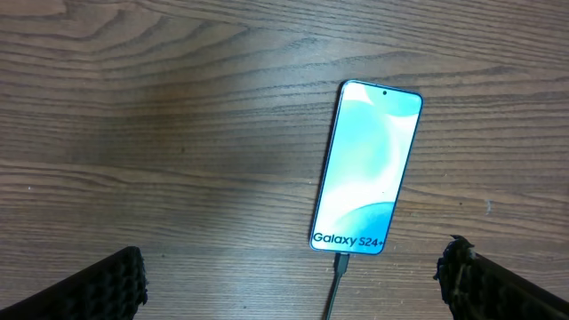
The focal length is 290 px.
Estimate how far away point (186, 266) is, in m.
0.269
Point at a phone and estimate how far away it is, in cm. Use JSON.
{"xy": [378, 110], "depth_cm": 24.7}
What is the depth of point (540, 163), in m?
0.293
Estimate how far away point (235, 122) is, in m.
0.243
